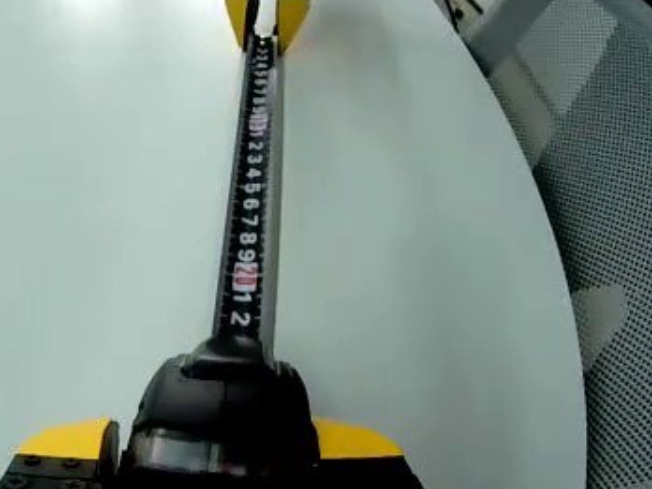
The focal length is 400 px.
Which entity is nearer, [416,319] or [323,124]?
[416,319]

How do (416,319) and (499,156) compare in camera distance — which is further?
(499,156)

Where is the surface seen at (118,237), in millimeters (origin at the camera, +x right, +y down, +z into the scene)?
(-107, -4, 187)

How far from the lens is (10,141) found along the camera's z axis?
0.21m

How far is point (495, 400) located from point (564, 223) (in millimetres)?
160

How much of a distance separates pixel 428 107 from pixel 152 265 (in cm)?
22.3

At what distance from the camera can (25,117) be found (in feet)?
0.74

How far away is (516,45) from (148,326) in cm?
39.3

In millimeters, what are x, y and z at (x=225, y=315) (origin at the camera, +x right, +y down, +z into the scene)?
(-43, 31, 167)

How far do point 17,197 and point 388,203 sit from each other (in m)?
0.23

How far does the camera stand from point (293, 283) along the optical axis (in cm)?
19.0

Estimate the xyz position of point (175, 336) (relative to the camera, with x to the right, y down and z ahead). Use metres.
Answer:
(-0.066, 0.042, 0.166)

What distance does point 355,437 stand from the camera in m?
0.10

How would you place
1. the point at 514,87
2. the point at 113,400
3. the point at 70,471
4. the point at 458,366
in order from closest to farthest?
the point at 70,471
the point at 113,400
the point at 458,366
the point at 514,87

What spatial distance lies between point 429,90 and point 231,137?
166 mm

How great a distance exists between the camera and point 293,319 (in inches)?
7.09

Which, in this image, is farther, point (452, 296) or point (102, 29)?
point (102, 29)

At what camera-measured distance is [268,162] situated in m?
0.22

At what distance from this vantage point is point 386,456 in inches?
3.69

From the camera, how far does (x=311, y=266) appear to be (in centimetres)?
19.6

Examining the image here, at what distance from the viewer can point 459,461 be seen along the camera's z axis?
15.6cm

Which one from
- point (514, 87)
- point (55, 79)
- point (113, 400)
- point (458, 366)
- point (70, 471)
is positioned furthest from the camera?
point (514, 87)

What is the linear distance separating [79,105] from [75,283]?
0.498 ft
